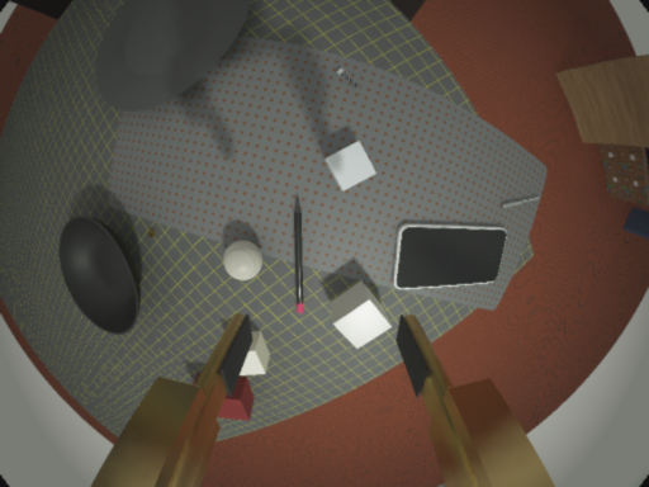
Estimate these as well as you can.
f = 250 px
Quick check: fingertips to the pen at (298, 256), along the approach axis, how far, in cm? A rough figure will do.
approximately 13 cm
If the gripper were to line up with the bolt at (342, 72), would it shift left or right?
right
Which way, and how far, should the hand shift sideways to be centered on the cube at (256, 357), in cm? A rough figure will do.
left 8 cm
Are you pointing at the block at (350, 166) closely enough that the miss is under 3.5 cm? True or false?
false
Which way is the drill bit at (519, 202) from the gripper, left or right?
right
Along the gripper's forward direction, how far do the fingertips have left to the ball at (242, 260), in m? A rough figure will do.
approximately 0.10 m
